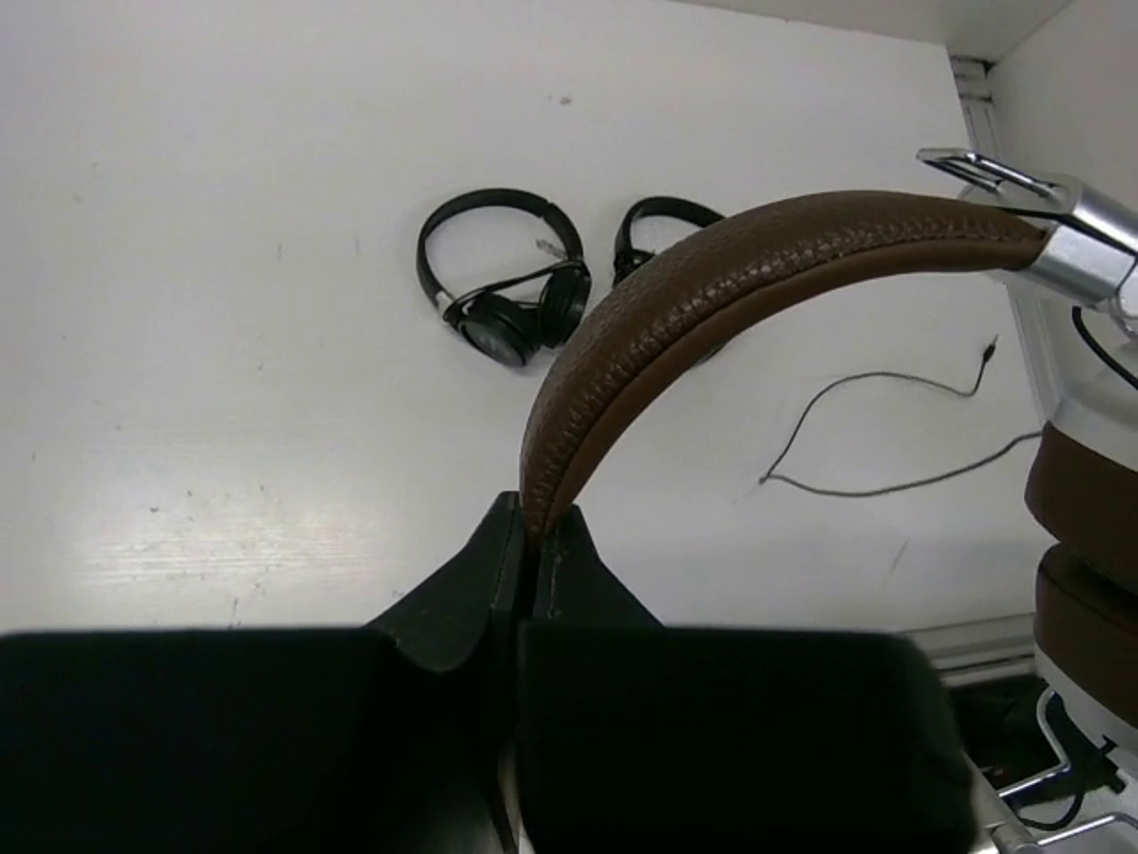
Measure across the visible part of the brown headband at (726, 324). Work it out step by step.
Actual size: about 7.7 cm
Edge pixels: (525, 439), (949, 199)
Apparent size = sqrt((949 - 525)^2 + (439 - 199)^2) = 487 px
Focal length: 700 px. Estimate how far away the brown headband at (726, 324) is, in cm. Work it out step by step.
Depth = focal length * actual size / apparent size = 700 * 7.7 / 487 = 11.1 cm
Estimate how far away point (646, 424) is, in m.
0.639
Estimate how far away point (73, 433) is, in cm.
51.0
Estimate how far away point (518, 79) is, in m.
0.686
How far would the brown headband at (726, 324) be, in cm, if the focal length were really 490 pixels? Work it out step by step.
Depth = focal length * actual size / apparent size = 490 * 7.7 / 487 = 7.7 cm
